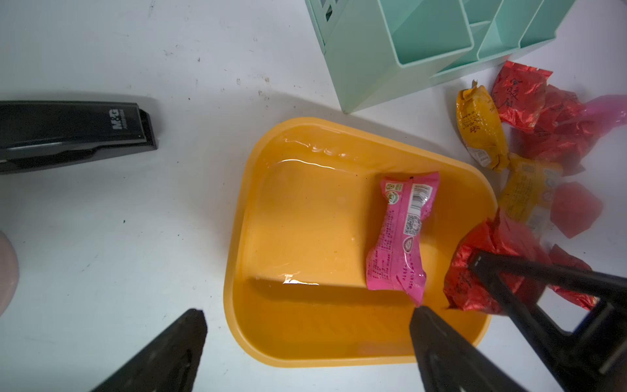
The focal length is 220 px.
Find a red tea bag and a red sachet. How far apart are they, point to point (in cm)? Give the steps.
Red tea bag: at (501, 236), depth ~ 16.1 cm
Red sachet: at (519, 90), depth ~ 29.1 cm
Offset across the image ~ 20.9 cm
Depth offset = 29.1 - 16.1 = 13.0 cm
Distance = sqrt(offset across the image**2 + depth offset**2) = sqrt(20.9**2 + 13.0**2) = 24.6 cm
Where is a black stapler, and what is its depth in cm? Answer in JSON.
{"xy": [51, 134], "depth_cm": 13.6}
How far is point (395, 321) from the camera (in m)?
0.217
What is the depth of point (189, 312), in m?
0.088
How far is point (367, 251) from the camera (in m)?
0.238
